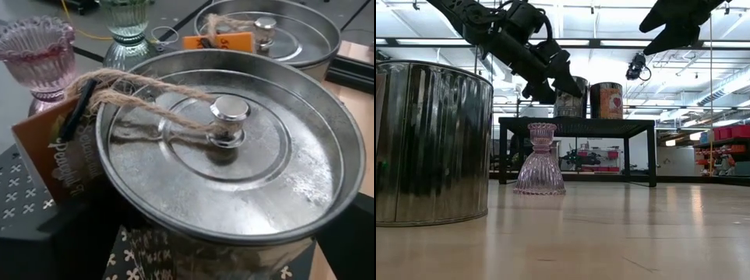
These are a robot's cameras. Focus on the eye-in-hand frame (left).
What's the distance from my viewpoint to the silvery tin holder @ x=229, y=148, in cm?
Approximately 8.9 cm
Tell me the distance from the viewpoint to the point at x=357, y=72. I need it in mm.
Approximately 468 mm
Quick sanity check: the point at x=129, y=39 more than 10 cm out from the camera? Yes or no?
Yes
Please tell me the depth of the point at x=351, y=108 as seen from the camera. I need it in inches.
Approximately 16.6 in
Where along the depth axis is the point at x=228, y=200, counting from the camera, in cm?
Approximately 7.5 cm
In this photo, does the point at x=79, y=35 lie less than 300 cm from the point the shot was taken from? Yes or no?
Yes
